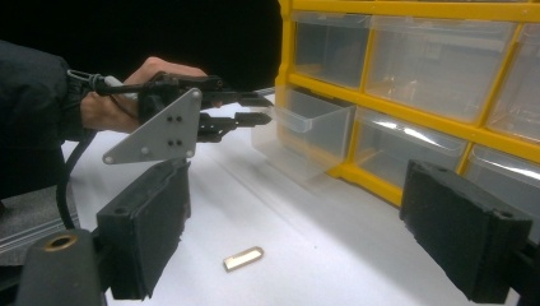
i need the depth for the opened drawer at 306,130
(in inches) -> around 11.5 inches
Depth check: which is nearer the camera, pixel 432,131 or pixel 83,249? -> pixel 83,249
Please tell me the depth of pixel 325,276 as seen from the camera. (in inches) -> around 9.7 inches
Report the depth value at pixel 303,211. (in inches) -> around 12.6 inches
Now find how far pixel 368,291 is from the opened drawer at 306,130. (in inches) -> around 6.3 inches
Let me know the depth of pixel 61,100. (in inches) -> around 10.9 inches
